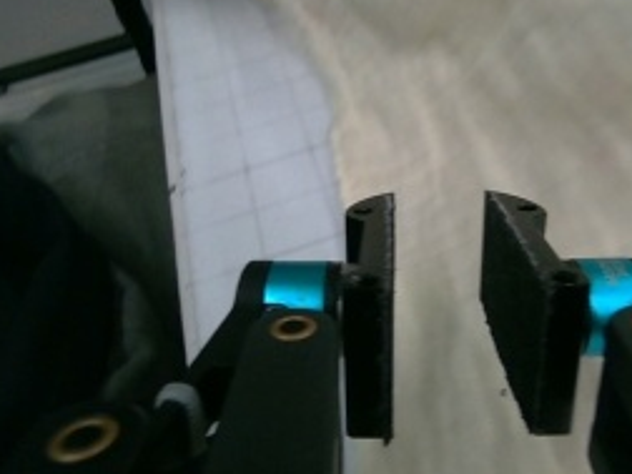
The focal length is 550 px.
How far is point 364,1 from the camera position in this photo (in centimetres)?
21.7

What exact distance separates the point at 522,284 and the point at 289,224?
4.11 inches

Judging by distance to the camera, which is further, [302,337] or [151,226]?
[151,226]

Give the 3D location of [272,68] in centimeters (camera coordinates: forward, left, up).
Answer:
(22.3, 1.7, 6.8)

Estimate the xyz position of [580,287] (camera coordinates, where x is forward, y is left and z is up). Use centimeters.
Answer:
(7.0, -3.6, -0.7)

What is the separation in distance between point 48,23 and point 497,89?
1579 mm

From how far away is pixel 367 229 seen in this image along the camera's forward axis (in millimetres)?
90

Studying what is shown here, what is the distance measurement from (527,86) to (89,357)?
217 millimetres

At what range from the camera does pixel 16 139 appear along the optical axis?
343 mm

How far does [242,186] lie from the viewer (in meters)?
0.190

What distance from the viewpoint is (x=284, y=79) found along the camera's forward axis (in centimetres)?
21.7

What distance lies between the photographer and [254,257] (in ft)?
0.563

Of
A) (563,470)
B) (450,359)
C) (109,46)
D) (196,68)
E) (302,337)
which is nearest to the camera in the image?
(302,337)

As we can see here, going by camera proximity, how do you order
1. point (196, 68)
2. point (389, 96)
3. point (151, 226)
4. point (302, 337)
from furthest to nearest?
1. point (151, 226)
2. point (196, 68)
3. point (389, 96)
4. point (302, 337)

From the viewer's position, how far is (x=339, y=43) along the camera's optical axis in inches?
8.71

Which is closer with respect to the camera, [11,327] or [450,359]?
[450,359]

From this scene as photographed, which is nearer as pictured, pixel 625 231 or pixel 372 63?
pixel 625 231

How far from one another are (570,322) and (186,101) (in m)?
0.186

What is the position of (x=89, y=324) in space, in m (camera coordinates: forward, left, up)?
(0.262, 0.101, -0.039)

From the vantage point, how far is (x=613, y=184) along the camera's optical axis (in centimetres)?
15.5

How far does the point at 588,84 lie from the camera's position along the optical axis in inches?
7.03

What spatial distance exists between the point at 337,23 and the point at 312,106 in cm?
4.6

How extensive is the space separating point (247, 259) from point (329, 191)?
0.112ft
